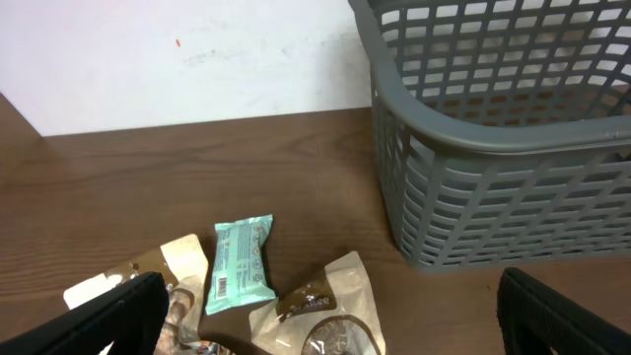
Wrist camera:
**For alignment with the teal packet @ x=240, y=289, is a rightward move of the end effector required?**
no

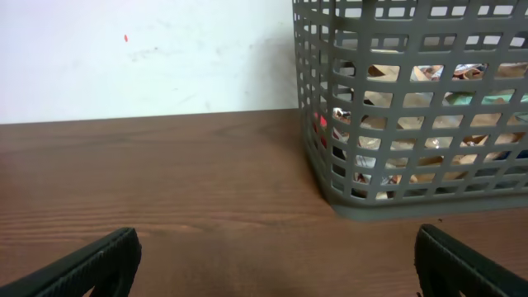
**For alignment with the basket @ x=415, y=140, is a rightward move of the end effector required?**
yes

